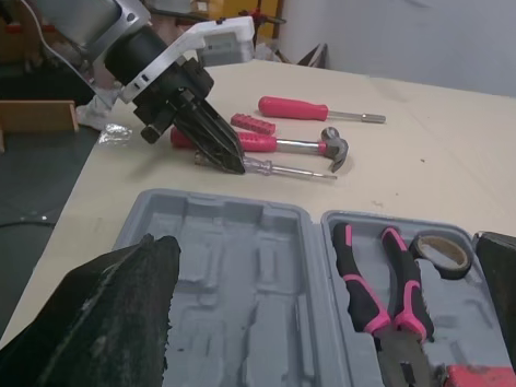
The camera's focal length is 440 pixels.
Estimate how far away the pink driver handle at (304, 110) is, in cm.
55.8
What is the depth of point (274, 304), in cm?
24.0
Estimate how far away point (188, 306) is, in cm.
23.3
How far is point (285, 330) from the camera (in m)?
0.226
